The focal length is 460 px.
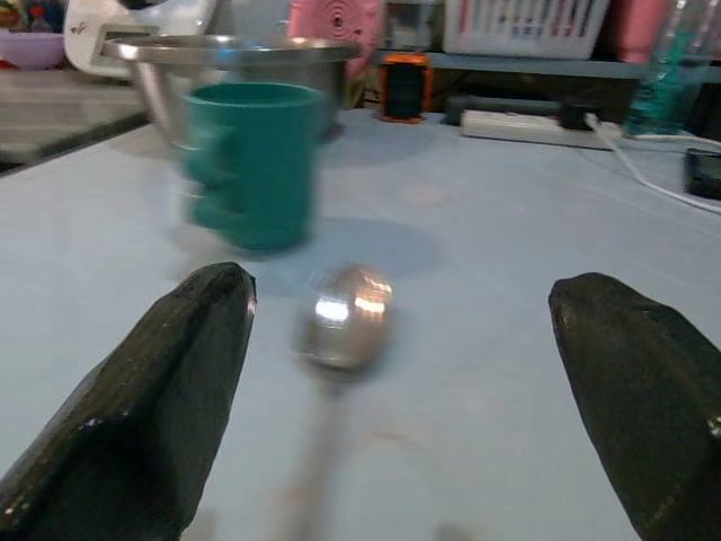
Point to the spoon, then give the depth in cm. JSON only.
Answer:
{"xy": [344, 316], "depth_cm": 21.2}

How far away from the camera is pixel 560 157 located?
0.530 meters

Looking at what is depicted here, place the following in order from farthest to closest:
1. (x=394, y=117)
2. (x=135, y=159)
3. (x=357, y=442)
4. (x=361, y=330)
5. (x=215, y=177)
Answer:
(x=394, y=117) → (x=135, y=159) → (x=215, y=177) → (x=361, y=330) → (x=357, y=442)

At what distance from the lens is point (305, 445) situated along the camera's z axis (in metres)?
0.170

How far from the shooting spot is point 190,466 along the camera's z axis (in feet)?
0.228

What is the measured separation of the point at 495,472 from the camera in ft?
0.526

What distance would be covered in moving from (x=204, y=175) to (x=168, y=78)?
0.257 m

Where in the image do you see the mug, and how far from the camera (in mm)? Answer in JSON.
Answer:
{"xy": [254, 157], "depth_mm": 243}

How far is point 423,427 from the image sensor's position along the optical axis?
17.9 centimetres

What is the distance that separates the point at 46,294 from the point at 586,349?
0.873ft

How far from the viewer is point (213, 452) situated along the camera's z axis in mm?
79

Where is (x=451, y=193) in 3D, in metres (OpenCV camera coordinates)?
(0.081, -0.063, 0.412)

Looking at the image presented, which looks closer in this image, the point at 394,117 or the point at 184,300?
the point at 184,300

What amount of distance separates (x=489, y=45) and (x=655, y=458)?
70.3 cm

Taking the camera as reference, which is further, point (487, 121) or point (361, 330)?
point (487, 121)

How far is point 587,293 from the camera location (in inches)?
3.47

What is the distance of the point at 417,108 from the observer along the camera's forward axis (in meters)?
0.645

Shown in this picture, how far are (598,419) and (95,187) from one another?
420 millimetres

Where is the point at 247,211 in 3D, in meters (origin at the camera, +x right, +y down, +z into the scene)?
(-0.064, -0.029, 0.256)
